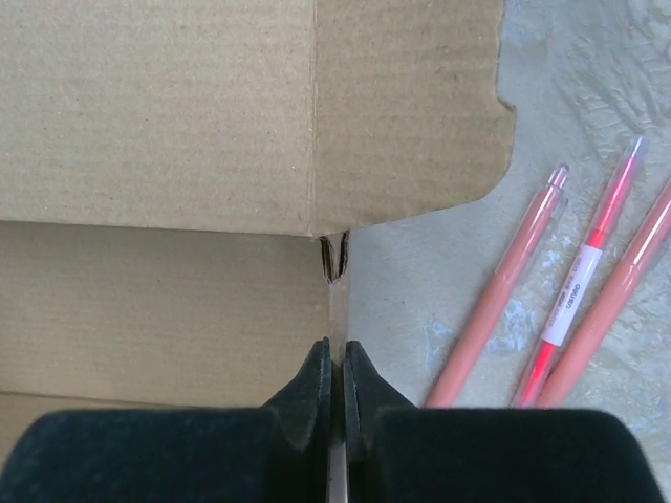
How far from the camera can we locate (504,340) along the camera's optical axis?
0.220m

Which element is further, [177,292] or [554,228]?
[554,228]

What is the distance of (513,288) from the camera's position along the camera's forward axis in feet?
0.690

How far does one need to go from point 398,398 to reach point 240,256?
11.1 cm

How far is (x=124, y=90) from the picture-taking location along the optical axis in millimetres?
114

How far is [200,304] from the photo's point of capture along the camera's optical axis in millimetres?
191

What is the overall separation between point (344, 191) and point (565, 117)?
154 mm

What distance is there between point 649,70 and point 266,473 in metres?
0.246

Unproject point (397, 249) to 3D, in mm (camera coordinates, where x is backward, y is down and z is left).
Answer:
(-220, -1, -30)

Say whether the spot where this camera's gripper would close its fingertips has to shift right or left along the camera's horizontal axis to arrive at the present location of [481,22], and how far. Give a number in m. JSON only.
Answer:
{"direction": "right", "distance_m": 0.028}

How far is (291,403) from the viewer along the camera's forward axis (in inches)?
3.51

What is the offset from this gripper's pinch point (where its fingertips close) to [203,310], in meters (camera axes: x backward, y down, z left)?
(-0.043, -0.003, 0.056)

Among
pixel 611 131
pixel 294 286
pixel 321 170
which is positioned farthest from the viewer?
pixel 611 131

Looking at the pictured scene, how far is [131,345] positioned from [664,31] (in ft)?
0.904

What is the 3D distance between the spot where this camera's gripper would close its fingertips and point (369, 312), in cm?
7.8

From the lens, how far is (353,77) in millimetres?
103

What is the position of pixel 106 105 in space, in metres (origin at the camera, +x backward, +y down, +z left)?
(-0.115, -0.037, 0.058)

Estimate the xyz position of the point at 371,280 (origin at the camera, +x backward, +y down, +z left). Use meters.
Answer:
(-0.222, 0.014, -0.018)

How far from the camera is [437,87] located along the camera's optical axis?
0.094 meters

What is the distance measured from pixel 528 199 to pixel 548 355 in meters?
0.075

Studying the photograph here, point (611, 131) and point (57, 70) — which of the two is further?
point (611, 131)

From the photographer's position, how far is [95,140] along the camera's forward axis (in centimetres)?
11.7

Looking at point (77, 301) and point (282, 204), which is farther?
point (77, 301)

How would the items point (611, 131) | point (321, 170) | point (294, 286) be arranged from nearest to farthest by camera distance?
point (321, 170) < point (294, 286) < point (611, 131)

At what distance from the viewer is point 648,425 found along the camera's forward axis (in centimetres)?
21.9

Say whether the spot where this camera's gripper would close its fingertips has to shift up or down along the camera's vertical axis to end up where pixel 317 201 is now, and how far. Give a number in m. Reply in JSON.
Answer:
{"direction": "up", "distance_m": 0.040}
